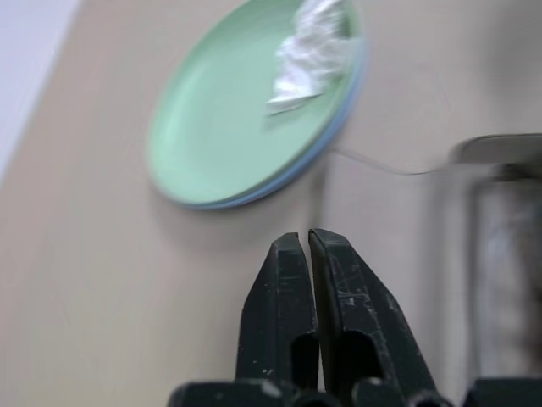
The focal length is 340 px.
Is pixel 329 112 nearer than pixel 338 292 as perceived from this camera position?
No

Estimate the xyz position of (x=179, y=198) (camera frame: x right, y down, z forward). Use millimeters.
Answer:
(-66, -5, 236)

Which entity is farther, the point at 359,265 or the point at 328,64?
the point at 328,64

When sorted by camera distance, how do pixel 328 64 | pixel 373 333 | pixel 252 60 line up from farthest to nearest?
pixel 252 60, pixel 328 64, pixel 373 333

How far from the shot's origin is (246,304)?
7.0 cm

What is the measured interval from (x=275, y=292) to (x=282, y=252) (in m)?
0.01

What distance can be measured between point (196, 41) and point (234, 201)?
0.23 metres

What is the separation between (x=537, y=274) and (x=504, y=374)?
0.04 m

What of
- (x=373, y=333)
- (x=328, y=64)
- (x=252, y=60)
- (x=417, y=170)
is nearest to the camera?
(x=373, y=333)

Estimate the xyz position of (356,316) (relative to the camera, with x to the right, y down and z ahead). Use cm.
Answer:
(1.6, 2.1, 6.4)

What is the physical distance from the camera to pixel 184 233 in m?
0.25

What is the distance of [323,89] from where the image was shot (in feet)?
0.73

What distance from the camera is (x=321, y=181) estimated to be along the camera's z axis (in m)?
0.20

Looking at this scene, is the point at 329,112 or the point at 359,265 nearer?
the point at 359,265

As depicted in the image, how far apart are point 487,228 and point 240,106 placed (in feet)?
0.63

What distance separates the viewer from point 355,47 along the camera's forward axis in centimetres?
20.1

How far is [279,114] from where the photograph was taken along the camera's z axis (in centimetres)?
23.8

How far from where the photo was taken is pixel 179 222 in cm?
26.2

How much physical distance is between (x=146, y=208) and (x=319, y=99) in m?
0.17

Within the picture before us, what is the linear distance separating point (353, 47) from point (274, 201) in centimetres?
10.6

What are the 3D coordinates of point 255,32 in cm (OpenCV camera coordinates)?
(-1.4, -14.9, 28.4)

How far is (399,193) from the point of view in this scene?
0.18m

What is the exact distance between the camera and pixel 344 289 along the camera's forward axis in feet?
0.23
